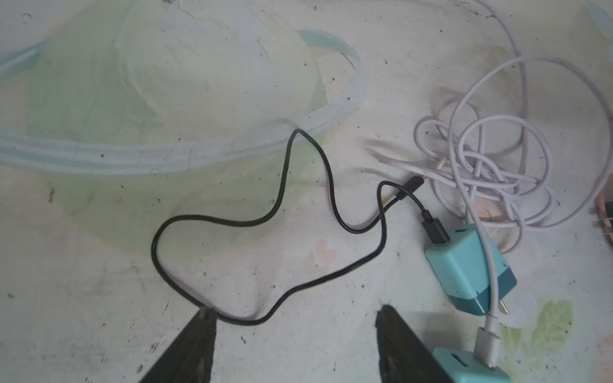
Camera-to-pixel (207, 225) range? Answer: 18.0 cm
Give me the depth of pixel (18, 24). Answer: 16.7 cm
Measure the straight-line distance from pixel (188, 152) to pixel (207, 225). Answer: 4.8 cm
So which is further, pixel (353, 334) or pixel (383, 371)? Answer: pixel (353, 334)
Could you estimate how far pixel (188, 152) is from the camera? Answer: 18.3 cm
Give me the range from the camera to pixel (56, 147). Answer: 16.4 cm
